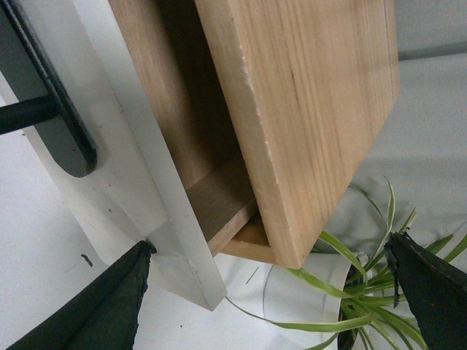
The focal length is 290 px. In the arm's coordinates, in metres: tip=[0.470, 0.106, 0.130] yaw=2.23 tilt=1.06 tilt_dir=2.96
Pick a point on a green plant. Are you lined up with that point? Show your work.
Green plant: at (349, 314)
Spot straight below the gripper: (31, 219)
Error right in the image ≈ 0.328 m
Error up in the image ≈ -0.127 m
Image right, in the arm's axes = (cos(yaw), sin(yaw)) = (cos(2.23), sin(2.23)) = (-0.612, 0.790)
Image up, in the arm's axes = (-sin(yaw), cos(yaw)) = (-0.790, -0.612)
Move = error right × image right + error up × image up = 0.328 × (-0.612, 0.790) + (-0.127) × (-0.790, -0.612) = (-0.100, 0.337) m
Goal = tip + move = (0.470, 0.106) + (-0.100, 0.337) = (0.370, 0.443) m
Length of the move = √((-0.100)² + 0.337²) = 0.352 m
Lined up (within 0.02 m)? 0.352 ≥ 0.02, so no
